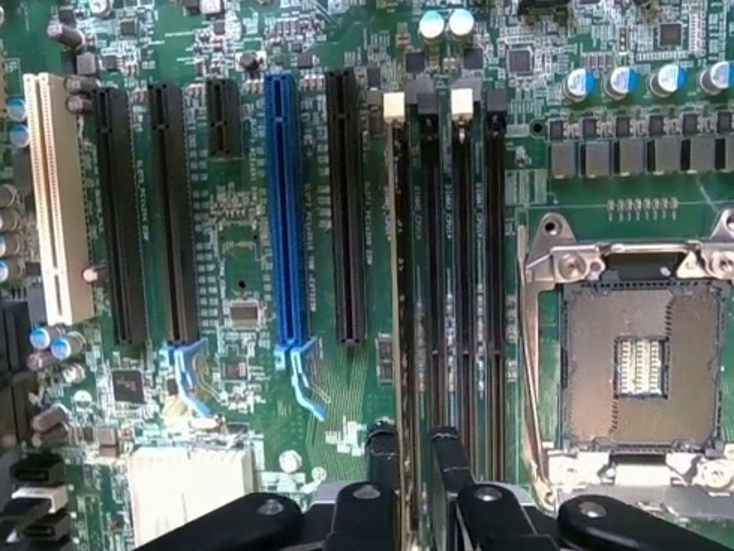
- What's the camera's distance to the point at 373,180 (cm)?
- 19.8 centimetres.
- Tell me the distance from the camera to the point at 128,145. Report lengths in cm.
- 20.4 centimetres.
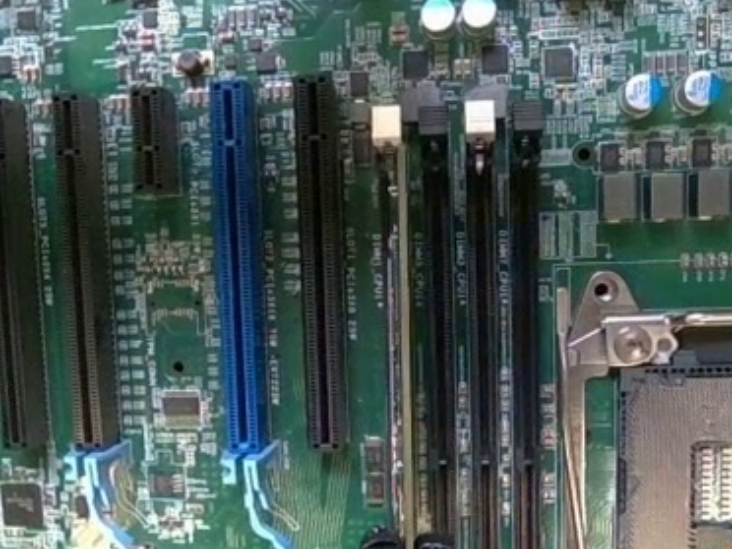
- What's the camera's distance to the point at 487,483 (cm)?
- 18.8 centimetres.
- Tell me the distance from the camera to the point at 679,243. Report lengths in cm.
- 18.4 centimetres.
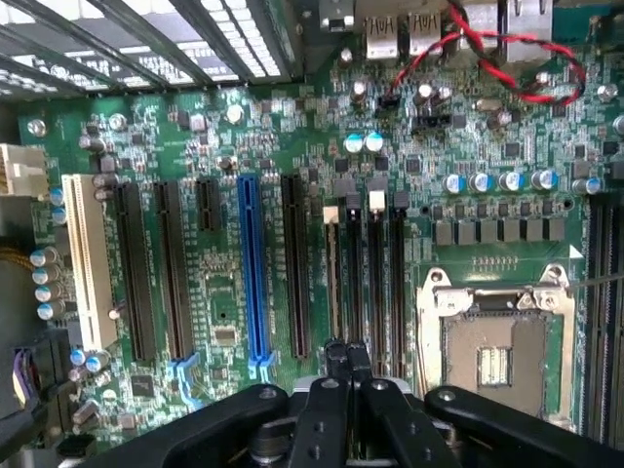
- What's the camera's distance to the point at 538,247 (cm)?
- 18.2 centimetres.
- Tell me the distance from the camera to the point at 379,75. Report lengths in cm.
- 17.6 centimetres.
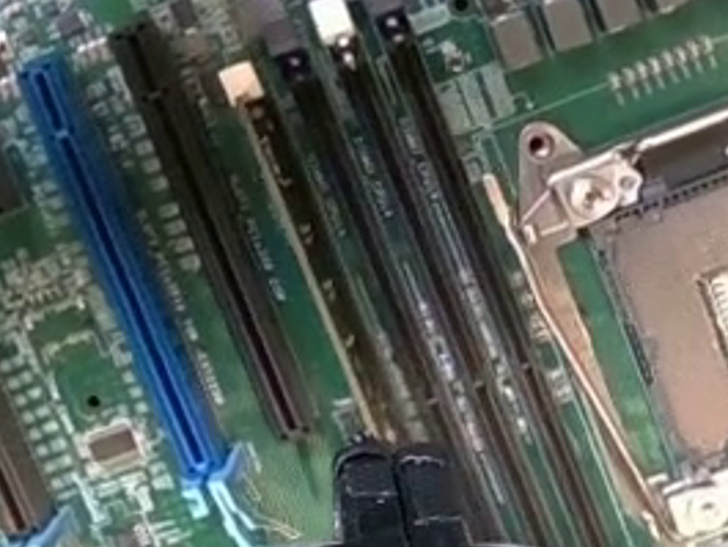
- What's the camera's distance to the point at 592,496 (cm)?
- 23.3 centimetres.
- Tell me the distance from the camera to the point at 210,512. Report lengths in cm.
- 23.6 centimetres.
